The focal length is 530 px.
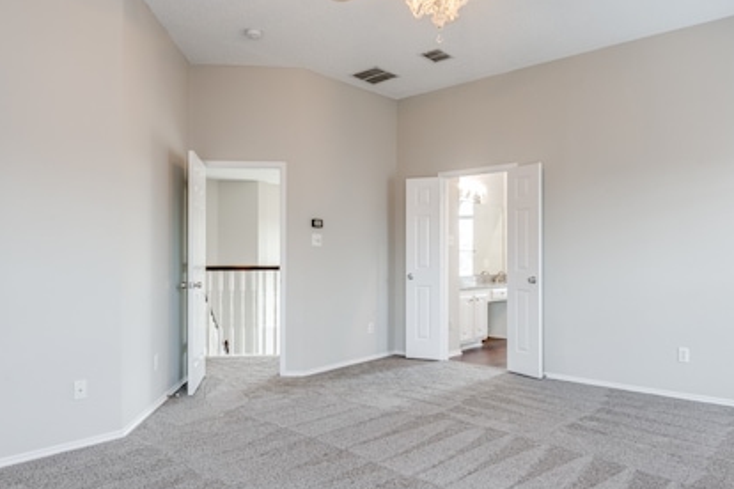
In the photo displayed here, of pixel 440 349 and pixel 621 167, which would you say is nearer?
pixel 621 167

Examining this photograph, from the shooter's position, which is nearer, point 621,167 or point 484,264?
point 621,167

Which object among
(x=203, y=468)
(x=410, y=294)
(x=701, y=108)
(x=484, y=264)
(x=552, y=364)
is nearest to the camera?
(x=203, y=468)

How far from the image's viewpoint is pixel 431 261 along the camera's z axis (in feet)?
19.3

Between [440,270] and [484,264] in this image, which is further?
[484,264]

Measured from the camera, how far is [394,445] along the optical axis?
3.32 metres

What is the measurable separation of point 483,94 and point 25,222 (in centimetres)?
431

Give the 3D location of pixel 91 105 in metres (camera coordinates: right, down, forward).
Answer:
(-1.74, -0.88, 3.41)

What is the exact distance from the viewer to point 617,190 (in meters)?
4.65

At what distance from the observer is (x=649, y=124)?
176 inches

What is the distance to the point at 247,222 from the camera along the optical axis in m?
9.51

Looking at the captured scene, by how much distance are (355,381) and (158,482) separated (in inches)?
92.3

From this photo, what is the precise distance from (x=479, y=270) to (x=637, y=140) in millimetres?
3454

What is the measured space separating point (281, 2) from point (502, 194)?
16.2 ft

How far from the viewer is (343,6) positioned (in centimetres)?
399

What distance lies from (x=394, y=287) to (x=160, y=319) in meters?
2.74

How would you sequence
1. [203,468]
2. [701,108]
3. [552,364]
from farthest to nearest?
[552,364] > [701,108] > [203,468]

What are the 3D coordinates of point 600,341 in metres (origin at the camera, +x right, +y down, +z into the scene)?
(2.12, 0.88, 4.73)

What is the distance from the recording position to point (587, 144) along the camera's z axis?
4.84 m

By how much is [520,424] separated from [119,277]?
2908 mm

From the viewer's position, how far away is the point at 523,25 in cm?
426

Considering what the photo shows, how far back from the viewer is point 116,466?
3.03 m

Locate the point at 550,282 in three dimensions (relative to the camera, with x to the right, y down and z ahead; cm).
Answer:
(177, 37, 503)
